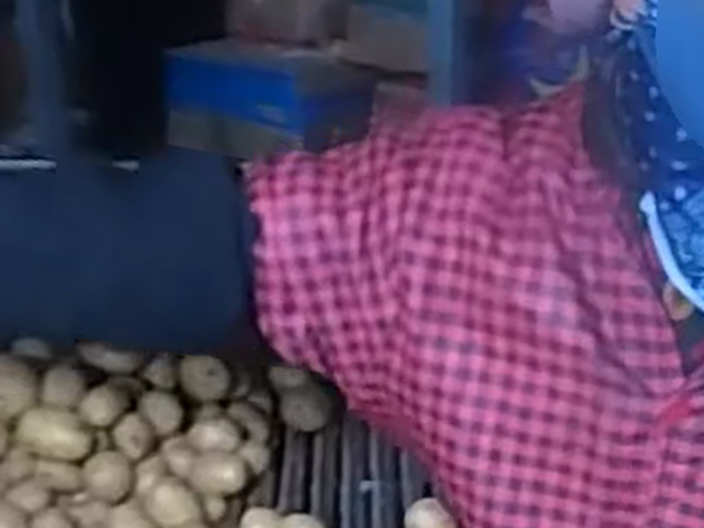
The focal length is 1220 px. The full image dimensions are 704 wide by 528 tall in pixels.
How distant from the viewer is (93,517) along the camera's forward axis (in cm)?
117.4

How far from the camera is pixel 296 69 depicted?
9.134ft

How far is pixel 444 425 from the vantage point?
0.829m

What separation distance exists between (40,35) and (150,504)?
55.89 inches

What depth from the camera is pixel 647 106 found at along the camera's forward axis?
725mm

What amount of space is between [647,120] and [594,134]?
0.071 m

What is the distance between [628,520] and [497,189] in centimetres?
23.8

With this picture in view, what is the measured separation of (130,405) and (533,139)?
572 mm

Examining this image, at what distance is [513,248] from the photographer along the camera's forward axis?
2.592 feet

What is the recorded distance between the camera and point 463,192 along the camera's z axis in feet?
2.697

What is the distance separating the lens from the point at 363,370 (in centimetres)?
87.1

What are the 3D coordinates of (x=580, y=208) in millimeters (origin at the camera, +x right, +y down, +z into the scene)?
(149, -38, 795)

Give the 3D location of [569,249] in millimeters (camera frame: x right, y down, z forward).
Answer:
(142, -10, 795)

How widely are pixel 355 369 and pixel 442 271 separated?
105 millimetres

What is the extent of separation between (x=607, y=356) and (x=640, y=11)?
21.6 centimetres

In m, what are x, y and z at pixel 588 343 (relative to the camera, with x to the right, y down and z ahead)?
(0.149, 0.050, 0.767)

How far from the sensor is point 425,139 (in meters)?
0.853

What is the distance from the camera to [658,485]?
2.519 feet
